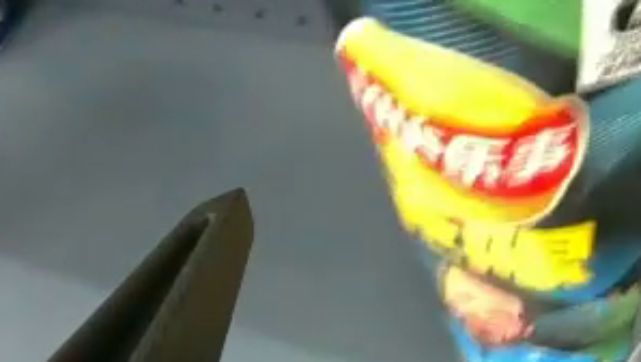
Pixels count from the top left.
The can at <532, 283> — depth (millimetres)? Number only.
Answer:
142
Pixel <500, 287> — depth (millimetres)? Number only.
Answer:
149
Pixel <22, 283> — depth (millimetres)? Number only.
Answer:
335
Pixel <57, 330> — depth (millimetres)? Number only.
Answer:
315
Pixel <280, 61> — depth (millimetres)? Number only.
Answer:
383
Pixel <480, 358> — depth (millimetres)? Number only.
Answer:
198
